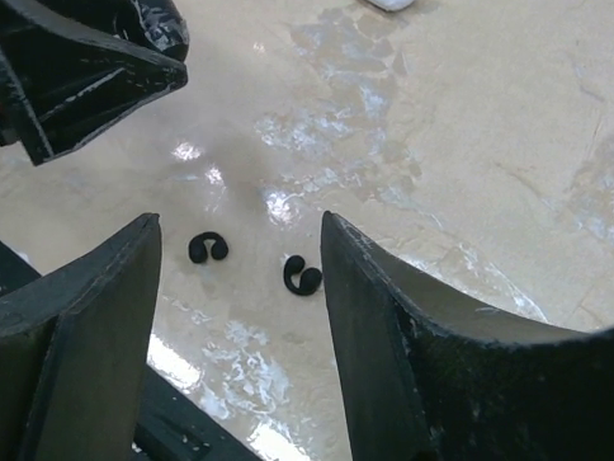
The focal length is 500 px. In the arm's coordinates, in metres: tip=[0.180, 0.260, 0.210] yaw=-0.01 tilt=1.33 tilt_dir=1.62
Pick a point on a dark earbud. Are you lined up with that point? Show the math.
Dark earbud: at (311, 280)
Going straight down, the gripper lands at: (312, 318)
Gap right in the image ≈ 0.002 m
Gap up in the image ≈ 0.022 m
Image right, in the arm's axes = (cos(yaw), sin(yaw)) = (cos(-0.01), sin(-0.01)) = (1.000, -0.010)
Image up, in the arm's axes = (-sin(yaw), cos(yaw)) = (0.010, 1.000)
Move = gap right × image right + gap up × image up = 0.002 × (1.000, -0.010) + 0.022 × (0.010, 1.000) = (0.002, 0.022) m
Target = tip + move = (0.180, 0.260) + (0.002, 0.022) = (0.182, 0.282) m
Length of the move = √(0.002² + 0.022²) = 0.022 m
Lined up (within 0.02 m)? 0.022 ≥ 0.02, so no
